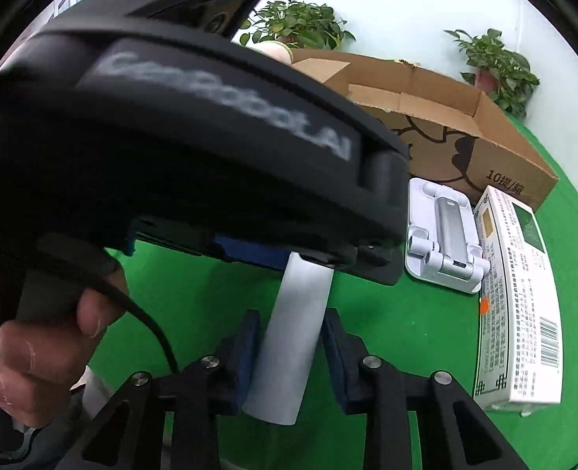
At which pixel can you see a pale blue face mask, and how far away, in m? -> No pale blue face mask in this image
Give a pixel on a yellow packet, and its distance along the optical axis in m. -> Not in view
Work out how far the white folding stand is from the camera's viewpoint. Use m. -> 0.147
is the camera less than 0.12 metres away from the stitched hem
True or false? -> Not in frame
